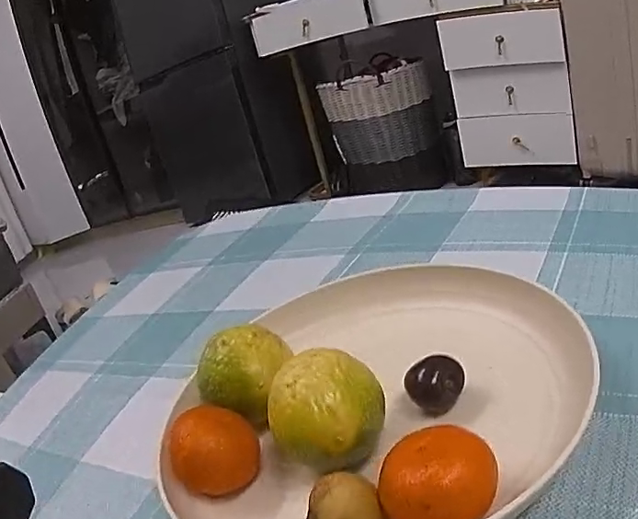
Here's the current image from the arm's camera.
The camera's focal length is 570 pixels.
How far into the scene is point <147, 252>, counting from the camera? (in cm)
About 257.2 centimetres from the camera.
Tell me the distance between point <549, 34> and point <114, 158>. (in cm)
The distance is about 213.1 centimetres.
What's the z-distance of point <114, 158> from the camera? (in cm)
The camera is 279.2 centimetres from point <114, 158>.
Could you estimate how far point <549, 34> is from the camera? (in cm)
Estimated at 148.2 centimetres.
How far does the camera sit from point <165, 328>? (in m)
0.450 metres from the camera.
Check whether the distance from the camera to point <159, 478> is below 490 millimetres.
Yes.
